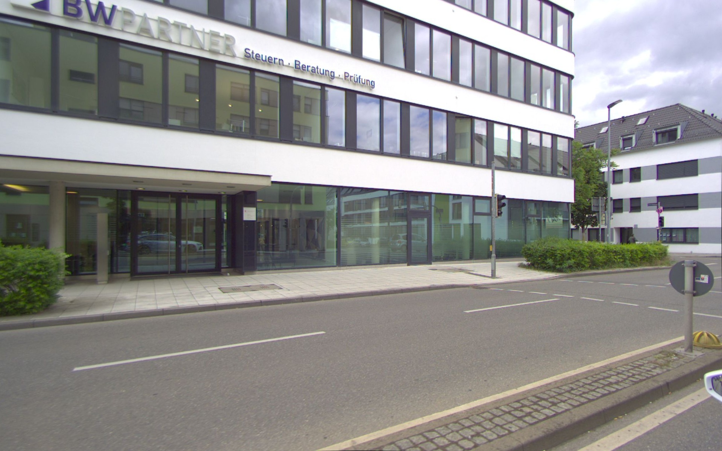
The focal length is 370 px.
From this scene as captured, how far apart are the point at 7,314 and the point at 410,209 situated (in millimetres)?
13121

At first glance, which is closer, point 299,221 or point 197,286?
point 197,286

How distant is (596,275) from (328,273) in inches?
418

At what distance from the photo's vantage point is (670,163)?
32740mm

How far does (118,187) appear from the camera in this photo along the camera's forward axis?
36.1ft

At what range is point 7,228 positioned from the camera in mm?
28726

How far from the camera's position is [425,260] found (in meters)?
17.0

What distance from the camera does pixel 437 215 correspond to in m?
60.4

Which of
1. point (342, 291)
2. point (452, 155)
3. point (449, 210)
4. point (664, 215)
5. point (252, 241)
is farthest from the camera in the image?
point (449, 210)

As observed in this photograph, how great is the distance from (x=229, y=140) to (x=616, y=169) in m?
38.3

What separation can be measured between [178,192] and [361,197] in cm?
6787

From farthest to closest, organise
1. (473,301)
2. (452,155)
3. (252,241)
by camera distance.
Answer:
1. (452,155)
2. (252,241)
3. (473,301)

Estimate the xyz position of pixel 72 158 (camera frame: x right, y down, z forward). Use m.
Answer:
(-8.12, -1.87, 10.34)

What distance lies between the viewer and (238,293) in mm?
9763

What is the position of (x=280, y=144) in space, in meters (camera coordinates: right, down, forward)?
(-3.00, -2.90, 13.28)

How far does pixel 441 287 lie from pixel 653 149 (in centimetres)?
3401

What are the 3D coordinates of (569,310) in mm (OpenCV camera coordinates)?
(4113, 1589, 7414)

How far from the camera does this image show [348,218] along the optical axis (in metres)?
14.9

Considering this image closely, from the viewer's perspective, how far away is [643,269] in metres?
17.1

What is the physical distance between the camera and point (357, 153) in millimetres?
14914

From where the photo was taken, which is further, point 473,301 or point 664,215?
point 664,215

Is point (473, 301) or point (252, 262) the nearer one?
point (473, 301)

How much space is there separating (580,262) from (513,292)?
7.93 m
